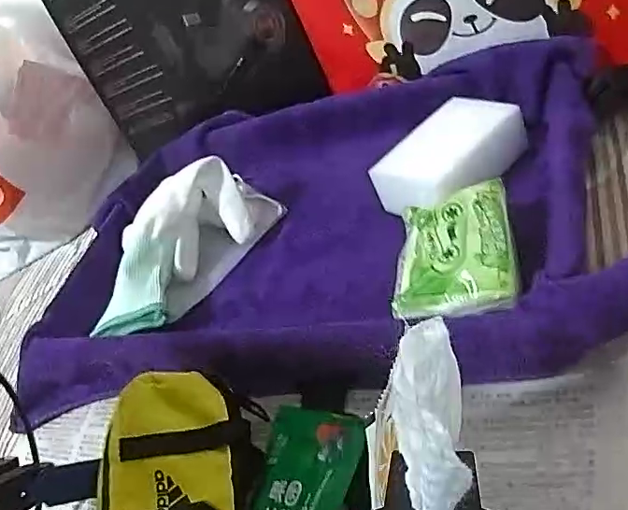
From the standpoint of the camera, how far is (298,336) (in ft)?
0.80

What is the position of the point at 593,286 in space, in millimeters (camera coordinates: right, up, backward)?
(97, -10, -184)

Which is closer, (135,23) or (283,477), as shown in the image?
(283,477)

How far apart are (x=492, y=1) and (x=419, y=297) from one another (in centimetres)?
20.3

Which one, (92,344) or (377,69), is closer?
(92,344)

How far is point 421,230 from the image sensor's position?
26.2 centimetres

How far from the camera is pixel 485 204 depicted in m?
0.25

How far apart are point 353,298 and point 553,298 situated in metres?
0.12

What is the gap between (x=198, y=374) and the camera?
0.25 metres

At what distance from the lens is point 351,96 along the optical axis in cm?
38.8

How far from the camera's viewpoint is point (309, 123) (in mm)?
406

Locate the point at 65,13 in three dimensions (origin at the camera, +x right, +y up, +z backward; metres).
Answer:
(-0.217, 0.204, -0.425)

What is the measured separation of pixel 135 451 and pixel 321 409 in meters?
0.09

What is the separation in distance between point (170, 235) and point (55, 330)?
4.04 inches

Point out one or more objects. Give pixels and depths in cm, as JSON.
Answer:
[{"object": "white tissue packet", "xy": [430, 416], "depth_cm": 9.5}]

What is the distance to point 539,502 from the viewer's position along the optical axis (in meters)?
0.17

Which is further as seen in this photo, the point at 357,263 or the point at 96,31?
the point at 96,31

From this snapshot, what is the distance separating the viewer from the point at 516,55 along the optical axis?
31.8 cm
